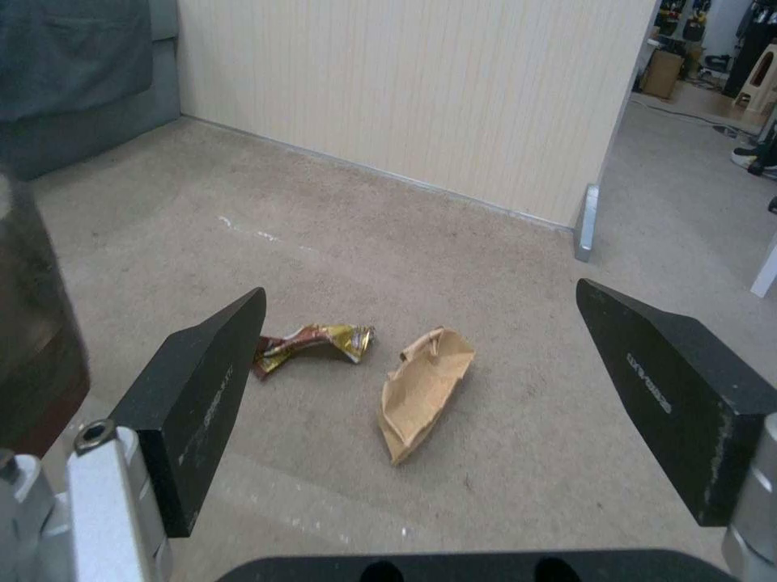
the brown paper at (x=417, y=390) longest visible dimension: 0.182 metres
